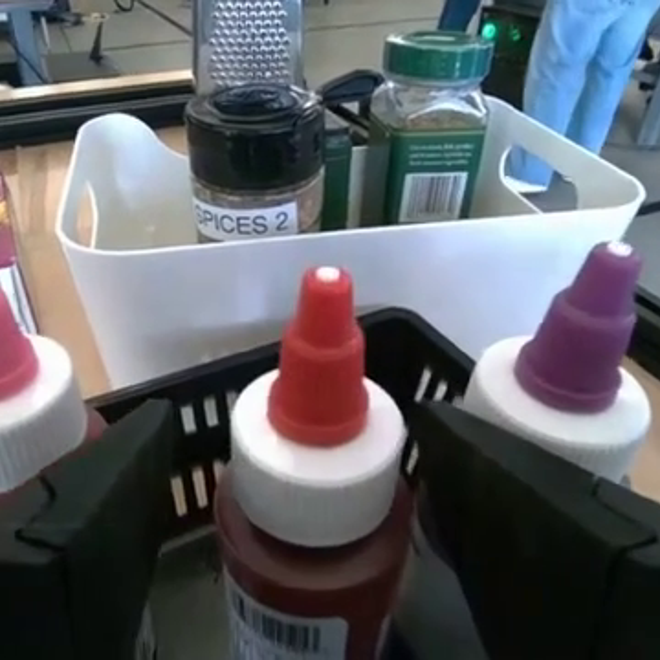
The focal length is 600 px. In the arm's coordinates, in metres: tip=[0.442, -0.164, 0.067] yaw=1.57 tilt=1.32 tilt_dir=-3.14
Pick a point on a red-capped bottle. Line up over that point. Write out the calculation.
Red-capped bottle: at (316, 396)
Going straight down, the gripper lands at: (297, 656)
Error right in the picture ≈ 0.000 m
Error up in the picture ≈ -0.017 m (as if seen from straight overhead; perspective puts the point's pixel above the landing spot)
Picture right, in the arm's axes = (cos(yaw), sin(yaw)) = (cos(1.57), sin(1.57)) = (0.001, 1.000)
Picture up, in the arm's axes = (-sin(yaw), cos(yaw)) = (-1.000, 0.001)
Move = error right × picture right + error up × picture up = 0.000 × (0.001, 1.000) + (-0.017) × (-1.000, 0.001) = (0.017, 0.000) m
New position = tip + move = (0.442, -0.164) + (0.017, 0.000) = (0.459, -0.164) m
Distance to move = √(0.017² + 0.000²) = 0.017 m
Lined up to begin with (within 0.02 m)? 0.017 < 0.02, so yes
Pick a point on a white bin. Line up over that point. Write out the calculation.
White bin: at (543, 219)
Going straight down, the gripper lands at: (297, 656)
Error right in the picture ≈ 0.081 m
Error up in the picture ≈ 0.090 m
Picture right, in the arm's axes = (cos(yaw), sin(yaw)) = (cos(1.57), sin(1.57)) = (0.001, 1.000)
Picture up, in the arm's axes = (-sin(yaw), cos(yaw)) = (-1.000, 0.001)
Move = error right × picture right + error up × picture up = 0.081 × (0.001, 1.000) + 0.090 × (-1.000, 0.001) = (-0.090, 0.081) m
New position = tip + move = (0.442, -0.164) + (-0.090, 0.081) = (0.352, -0.083) m
Distance to move = √((-0.090)² + 0.081²) = 0.121 m
Lined up to begin with (within 0.02 m)? 0.121 ≥ 0.02, so no
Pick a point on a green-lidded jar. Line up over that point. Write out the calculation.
Green-lidded jar: at (433, 110)
Going straight down, the gripper lands at: (297, 656)
Error right in the picture ≈ 0.069 m
Error up in the picture ≈ 0.180 m
Picture right, in the arm's axes = (cos(yaw), sin(yaw)) = (cos(1.57), sin(1.57)) = (0.001, 1.000)
Picture up, in the arm's axes = (-sin(yaw), cos(yaw)) = (-1.000, 0.001)
Move = error right × picture right + error up × picture up = 0.069 × (0.001, 1.000) + 0.180 × (-1.000, 0.001) = (-0.180, 0.069) m
New position = tip + move = (0.442, -0.164) + (-0.180, 0.069) = (0.262, -0.095) m
Distance to move = √((-0.180)² + 0.069²) = 0.193 m
Lined up to begin with (within 0.02 m)? 0.193 ≥ 0.02, so no
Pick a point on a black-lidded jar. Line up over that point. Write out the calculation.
Black-lidded jar: at (253, 156)
Going straight down, the gripper lands at: (297, 656)
Error right in the picture ≈ -0.008 m
Error up in the picture ≈ 0.096 m
Picture right, in the arm's axes = (cos(yaw), sin(yaw)) = (cos(1.57), sin(1.57)) = (0.001, 1.000)
Picture up, in the arm's axes = (-sin(yaw), cos(yaw)) = (-1.000, 0.001)
Move = error right × picture right + error up × picture up = -0.008 × (0.001, 1.000) + 0.096 × (-1.000, 0.001) = (-0.096, -0.008) m
New position = tip + move = (0.442, -0.164) + (-0.096, -0.008) = (0.346, -0.172) m
Distance to move = √((-0.096)² + (-0.008)²) = 0.096 m
Lined up to begin with (within 0.02 m)? 0.096 ≥ 0.02, so no
